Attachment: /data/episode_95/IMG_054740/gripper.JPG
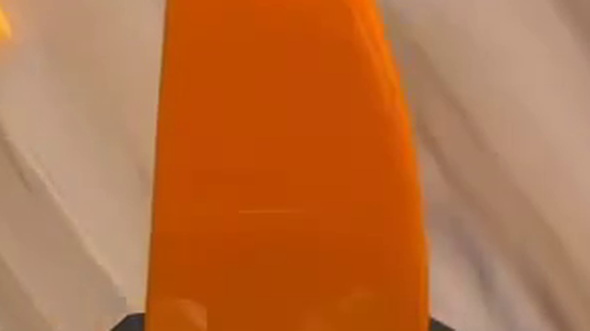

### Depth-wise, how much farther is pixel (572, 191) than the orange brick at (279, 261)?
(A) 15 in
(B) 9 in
B

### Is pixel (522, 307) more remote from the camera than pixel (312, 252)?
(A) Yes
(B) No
A

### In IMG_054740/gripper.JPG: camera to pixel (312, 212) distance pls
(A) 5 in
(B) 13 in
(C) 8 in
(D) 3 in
D

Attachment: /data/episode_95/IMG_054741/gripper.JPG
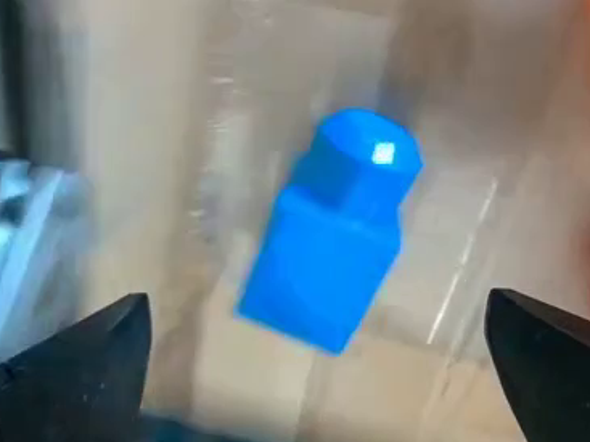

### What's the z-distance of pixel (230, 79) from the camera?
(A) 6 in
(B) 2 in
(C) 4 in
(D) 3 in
A

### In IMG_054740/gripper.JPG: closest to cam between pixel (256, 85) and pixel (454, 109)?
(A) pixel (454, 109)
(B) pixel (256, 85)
B

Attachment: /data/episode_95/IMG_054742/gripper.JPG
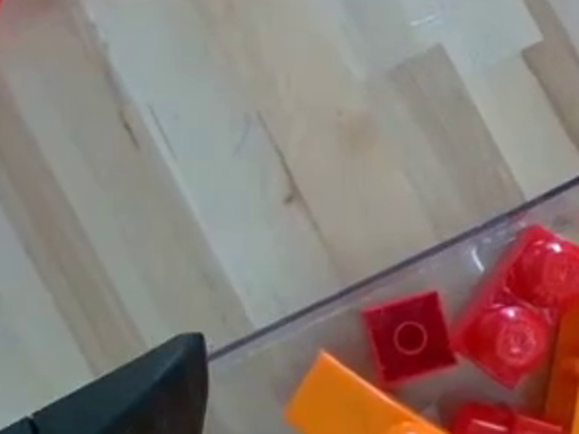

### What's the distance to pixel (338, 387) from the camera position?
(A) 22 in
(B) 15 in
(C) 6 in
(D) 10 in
D

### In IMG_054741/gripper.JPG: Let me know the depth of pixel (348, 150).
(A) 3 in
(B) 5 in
B

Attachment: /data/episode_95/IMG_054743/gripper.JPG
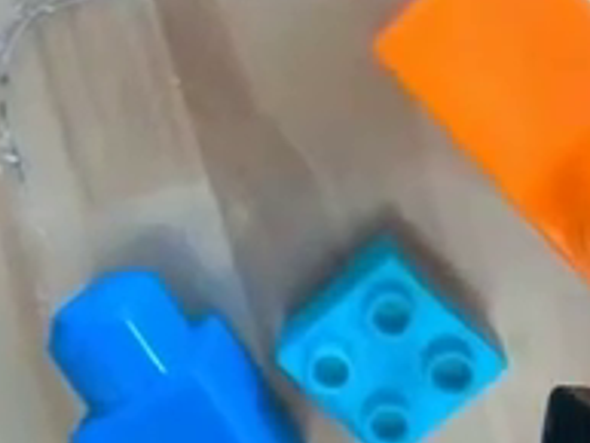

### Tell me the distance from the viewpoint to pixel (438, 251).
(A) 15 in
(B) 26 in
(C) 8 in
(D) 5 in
C

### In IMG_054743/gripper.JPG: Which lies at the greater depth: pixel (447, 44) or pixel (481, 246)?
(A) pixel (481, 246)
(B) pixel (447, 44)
A

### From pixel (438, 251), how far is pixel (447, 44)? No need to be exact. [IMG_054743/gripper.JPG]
2 in.

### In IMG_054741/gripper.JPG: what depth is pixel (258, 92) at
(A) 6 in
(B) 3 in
A

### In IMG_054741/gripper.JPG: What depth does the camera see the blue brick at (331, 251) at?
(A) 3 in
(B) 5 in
B

